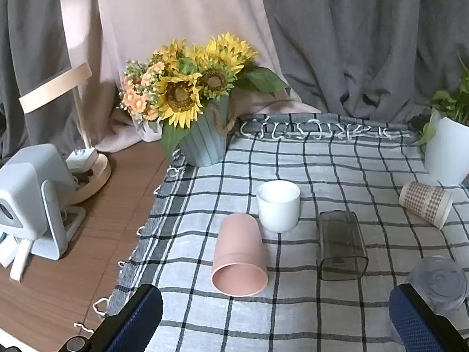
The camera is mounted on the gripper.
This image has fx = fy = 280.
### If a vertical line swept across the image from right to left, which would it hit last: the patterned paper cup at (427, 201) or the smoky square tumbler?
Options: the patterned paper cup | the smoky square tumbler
the smoky square tumbler

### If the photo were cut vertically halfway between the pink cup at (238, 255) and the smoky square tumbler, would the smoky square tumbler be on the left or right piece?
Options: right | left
right

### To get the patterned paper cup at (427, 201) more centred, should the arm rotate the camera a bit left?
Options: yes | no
no

